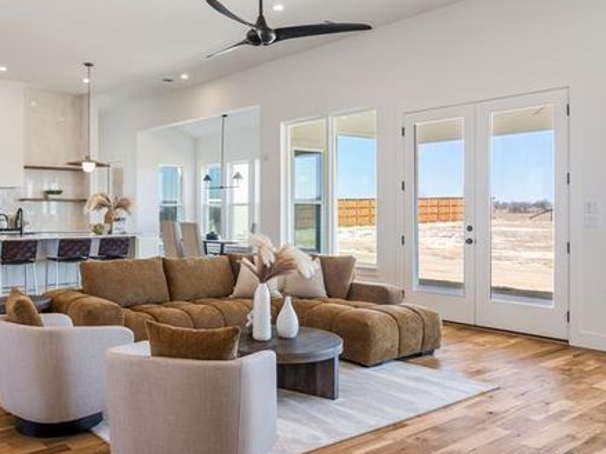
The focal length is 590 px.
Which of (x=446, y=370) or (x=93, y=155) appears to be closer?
(x=446, y=370)

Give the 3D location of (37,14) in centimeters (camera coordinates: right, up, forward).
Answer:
(-295, 237, 610)

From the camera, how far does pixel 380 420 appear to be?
12.1 ft

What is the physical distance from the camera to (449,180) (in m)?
6.82

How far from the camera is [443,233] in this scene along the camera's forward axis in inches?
272

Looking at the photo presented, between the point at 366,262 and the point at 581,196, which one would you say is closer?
the point at 581,196

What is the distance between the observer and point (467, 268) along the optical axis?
6690mm

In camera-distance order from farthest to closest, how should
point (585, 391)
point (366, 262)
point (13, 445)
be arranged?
1. point (366, 262)
2. point (585, 391)
3. point (13, 445)

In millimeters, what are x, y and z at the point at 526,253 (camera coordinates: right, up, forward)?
(2167, -244, 6299)

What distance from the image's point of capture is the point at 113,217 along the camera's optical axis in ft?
28.5

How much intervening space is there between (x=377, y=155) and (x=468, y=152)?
3.74 ft

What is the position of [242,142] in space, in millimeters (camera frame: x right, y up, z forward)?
(-1290, 1752, 12082)

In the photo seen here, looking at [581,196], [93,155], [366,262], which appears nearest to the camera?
[581,196]

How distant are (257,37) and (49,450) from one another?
3.07 m

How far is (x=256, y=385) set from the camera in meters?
2.61

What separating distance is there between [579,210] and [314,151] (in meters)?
3.61

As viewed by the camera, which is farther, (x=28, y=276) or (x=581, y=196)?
(x=28, y=276)

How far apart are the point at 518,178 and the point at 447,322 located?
1725 millimetres

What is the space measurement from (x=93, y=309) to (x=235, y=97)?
572cm

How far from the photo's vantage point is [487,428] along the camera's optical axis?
3.69 m

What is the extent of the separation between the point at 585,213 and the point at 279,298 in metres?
3.00

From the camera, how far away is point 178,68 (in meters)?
8.90

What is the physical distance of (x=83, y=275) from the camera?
16.1 ft
